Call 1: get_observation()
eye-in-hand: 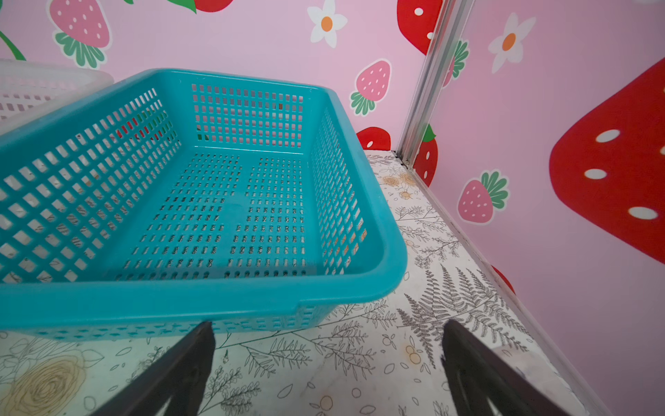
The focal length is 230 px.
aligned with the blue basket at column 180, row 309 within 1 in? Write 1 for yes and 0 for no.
0
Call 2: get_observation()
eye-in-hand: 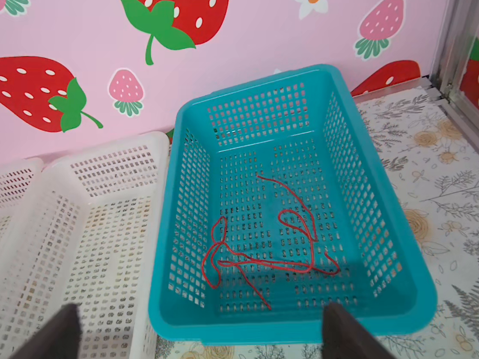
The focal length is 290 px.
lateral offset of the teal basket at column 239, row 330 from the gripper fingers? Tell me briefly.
I'd say 1.5 in to the right.
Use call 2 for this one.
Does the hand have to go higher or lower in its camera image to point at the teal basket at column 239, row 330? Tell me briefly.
Shift down, then it points at the teal basket at column 239, row 330.
